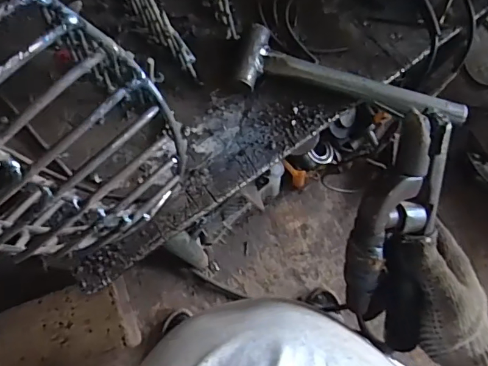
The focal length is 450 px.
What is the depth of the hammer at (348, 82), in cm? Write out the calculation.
Opposite edges: (244, 38), (462, 124)
Real span parallel to the image plane ≈ 24.9 cm
Span in the image = sqrt((462 - 244)^2 + (124 - 38)^2) = 234 px
Distance = focal length * real span / span in the image = 450 * 24.9 / 234 = 47.9 cm
